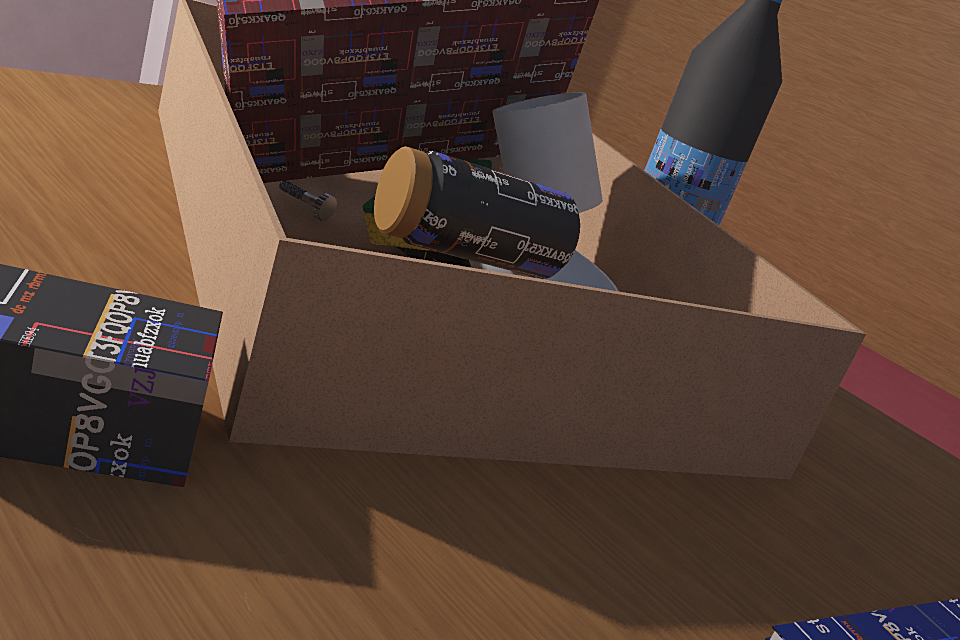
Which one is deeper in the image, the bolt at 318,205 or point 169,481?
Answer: bolt at 318,205
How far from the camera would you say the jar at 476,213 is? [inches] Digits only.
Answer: 23.7
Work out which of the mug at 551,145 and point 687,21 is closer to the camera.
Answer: mug at 551,145
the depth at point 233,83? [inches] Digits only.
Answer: 27.7
